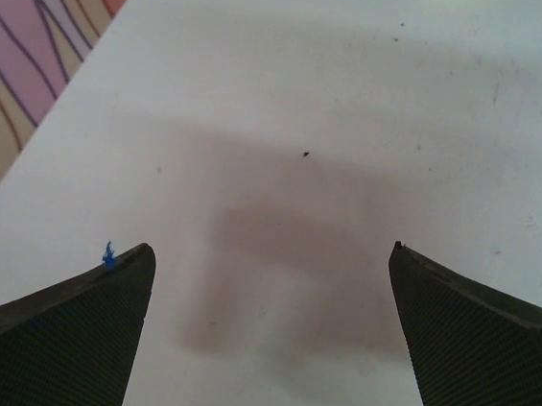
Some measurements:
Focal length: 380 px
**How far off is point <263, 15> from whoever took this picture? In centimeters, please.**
It's 26.3 cm away.

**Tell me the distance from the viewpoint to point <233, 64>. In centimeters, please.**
That's 25.0 cm.

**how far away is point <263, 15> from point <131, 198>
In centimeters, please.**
About 15.4 cm, straight-line.

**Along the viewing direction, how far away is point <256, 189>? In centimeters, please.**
It's roughly 21.1 cm from the lens.

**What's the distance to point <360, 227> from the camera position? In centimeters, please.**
Point <360, 227> sits about 19.2 cm away.

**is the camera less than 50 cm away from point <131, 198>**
Yep.

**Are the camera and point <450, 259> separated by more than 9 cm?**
Yep.

